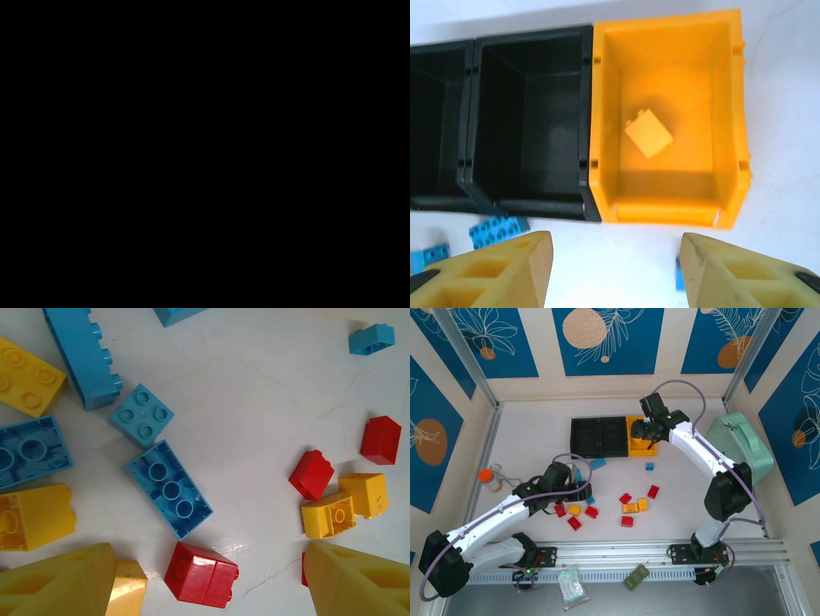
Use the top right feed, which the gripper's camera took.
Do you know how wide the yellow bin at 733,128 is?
4.7 inches
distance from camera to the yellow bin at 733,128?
7.4 inches
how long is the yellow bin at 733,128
7.1 inches
